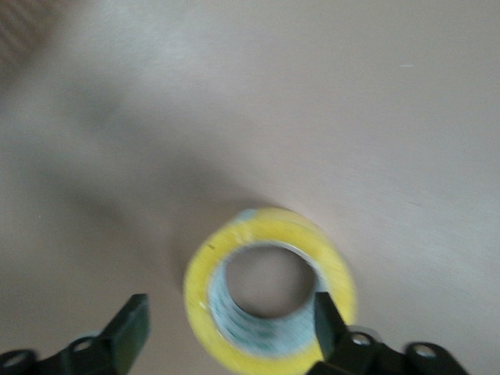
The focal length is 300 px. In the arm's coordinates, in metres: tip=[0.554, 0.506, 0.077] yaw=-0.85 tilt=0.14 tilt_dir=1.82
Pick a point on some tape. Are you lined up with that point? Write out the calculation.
Tape: at (204, 291)
Where the gripper would land: (249, 258)
Gap right in the picture ≈ -0.025 m
Gap up in the picture ≈ -0.010 m
Picture right, in the arm's axes = (cos(yaw), sin(yaw)) = (cos(-0.85), sin(-0.85)) = (0.660, -0.751)
Picture up, in the arm's axes = (-sin(yaw), cos(yaw)) = (0.751, 0.660)
Move = gap right × picture right + gap up × picture up = -0.025 × (0.660, -0.751) + (-0.010) × (0.751, 0.660) = (-0.024, 0.012) m
Goal = tip + move = (0.554, 0.506) + (-0.024, 0.012) = (0.530, 0.518) m
Length of the move = √((-0.024)² + 0.012²) = 0.027 m
Lined up (within 0.02 m)? 0.027 ≥ 0.02, so no
